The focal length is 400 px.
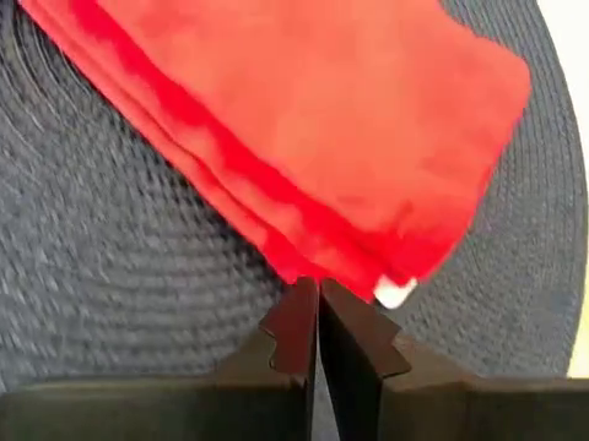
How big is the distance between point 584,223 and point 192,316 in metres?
0.191

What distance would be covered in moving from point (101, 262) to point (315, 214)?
6.3cm

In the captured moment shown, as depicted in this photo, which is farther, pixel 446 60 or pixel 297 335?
pixel 446 60

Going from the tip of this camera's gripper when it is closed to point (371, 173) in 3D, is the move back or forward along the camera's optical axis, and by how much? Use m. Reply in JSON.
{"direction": "forward", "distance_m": 0.025}

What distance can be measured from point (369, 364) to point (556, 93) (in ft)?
0.691

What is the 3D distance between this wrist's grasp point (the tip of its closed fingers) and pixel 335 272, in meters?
0.016

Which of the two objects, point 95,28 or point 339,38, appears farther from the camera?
point 339,38

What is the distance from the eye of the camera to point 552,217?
18.6 cm

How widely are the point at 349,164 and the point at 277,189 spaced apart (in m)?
0.027

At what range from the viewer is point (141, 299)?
0.343 ft

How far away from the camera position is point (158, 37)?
117 millimetres

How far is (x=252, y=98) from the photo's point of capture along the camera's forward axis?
0.125 metres

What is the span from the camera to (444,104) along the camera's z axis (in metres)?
0.155

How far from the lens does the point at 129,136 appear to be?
0.113 meters

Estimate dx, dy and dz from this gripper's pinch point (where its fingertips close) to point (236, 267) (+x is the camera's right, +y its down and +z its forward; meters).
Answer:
(-0.024, -0.006, 0.008)

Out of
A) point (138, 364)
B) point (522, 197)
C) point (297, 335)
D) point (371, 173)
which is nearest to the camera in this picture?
point (297, 335)

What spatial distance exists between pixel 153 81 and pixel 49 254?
57 mm

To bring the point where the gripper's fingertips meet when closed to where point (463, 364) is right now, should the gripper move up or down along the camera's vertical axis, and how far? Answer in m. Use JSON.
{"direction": "down", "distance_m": 0.032}

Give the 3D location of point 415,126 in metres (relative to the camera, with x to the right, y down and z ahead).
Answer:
(0.044, -0.034, 0.147)

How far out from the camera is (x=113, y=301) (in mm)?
102

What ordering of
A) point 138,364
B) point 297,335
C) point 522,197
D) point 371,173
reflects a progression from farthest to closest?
point 522,197 > point 371,173 > point 138,364 > point 297,335

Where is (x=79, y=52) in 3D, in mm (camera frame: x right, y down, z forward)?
(-62, -48, 111)

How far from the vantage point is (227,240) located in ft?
0.389

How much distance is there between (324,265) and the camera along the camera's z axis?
123 mm

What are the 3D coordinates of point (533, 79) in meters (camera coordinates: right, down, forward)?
(0.120, -0.071, 0.203)

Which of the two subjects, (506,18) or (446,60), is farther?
(506,18)
